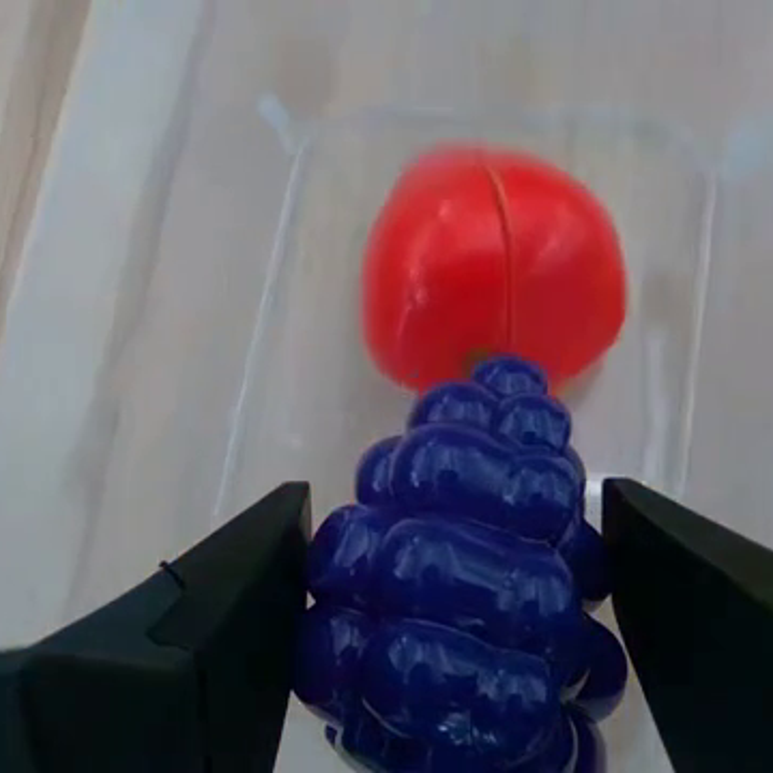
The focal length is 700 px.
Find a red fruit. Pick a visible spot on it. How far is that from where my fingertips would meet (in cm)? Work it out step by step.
Where the fingertips would meet: pixel (455, 509), depth ≈ 10.9 cm
Red fruit: pixel (497, 280), depth ≈ 14.3 cm
Ahead = object depth − fingertip depth = 14.3 − 10.9 = 3.4 cm
Right of the fingertips ≈ 1.2 cm
Down from the fingertips ≈ -4.1 cm
Distance = √(ahead² + right² + down²) = √(3.4² + 1.2² + (-4.1)²) = 5.5 cm
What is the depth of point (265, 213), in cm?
22.0
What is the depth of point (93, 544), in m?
0.207
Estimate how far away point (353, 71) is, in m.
0.225
